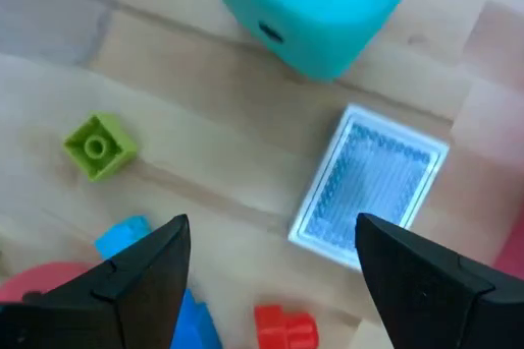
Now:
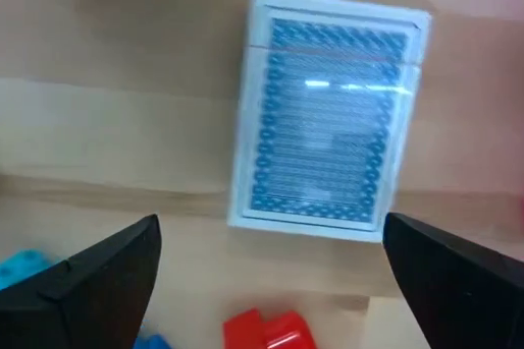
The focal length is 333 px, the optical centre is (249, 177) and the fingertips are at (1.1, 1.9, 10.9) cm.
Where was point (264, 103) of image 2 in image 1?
[334, 170]
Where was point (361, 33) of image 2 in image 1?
[405, 146]
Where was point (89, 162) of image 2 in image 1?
[201, 170]
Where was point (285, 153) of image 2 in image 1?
[338, 203]
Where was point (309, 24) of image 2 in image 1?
[376, 133]
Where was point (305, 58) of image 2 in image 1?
[367, 151]
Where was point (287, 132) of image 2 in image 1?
[343, 191]
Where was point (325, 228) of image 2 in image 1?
[347, 259]
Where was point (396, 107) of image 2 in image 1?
[414, 195]
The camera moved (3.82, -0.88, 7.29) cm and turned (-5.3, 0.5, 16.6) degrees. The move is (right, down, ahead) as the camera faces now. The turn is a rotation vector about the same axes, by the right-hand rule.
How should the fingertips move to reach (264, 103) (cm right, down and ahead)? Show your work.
Match in image 1: (334, 170)
Lens distortion: small
Corrected for the turn = (334, 170) rotated by (5.3, -0.5, -16.6) degrees = (322, 116)
Shift in x = 322 - 264 = 58 px
Pixels from centre = 322 - 249 = 73 px
Depth = (focal length * move right - pixels from centre * move ahead) / shift = (333 * 3.82 - 73 * 7.29) / 58 = (1272.06 - 532.17) / 58 = 739.89 / 58 = 12.8 cm
Right of the camera = (x - centre x) * depth / focal length = (264 - 249) * 12.8 / 333 = 0.6 cm
Down from the camera = (y - centre y) * depth / focal length = (103 - 177) * 12.8 / 333 = -2.8 cm
From the fingertips = (right, down, depth) - fingertips = (0.6, -2.8, 12.8) - (1.1, 1.9, 10.9) = (-0.5, -4.7, 1.9) cm
Between the fingers? no
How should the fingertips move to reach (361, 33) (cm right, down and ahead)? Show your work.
Match in image 1: (405, 146)
Lens distortion: small
Corrected for the turn = (405, 146) rotated by (5.3, -0.5, -16.6) degrees = (384, 71)
Shift in y = 71 - 33 = 38 px
Pixels from centre = 71 - 177 = -106 px
Depth = (focal length * move down - pixels from centre * move ahead) / shift = (333 * (-0.88) - (-106) * 7.29) / 38 = (-293.04 - (-772.74)) / 38 = 479.7 / 38 = 12.6 cm
Right of the camera = (x - centre x) * depth / focal length = (361 - 249) * 12.6 / 333 = 4.2 cm
Down from the camera = (y - centre y) * depth / focal length = (33 - 177) * 12.6 / 333 = -5.4 cm
From the fingertips = (right, down, depth) - fingertips = (4.2, -5.4, 12.6) - (1.1, 1.9, 10.9) = (3.1, -7.3, 1.7) cm
Between the fingers? no
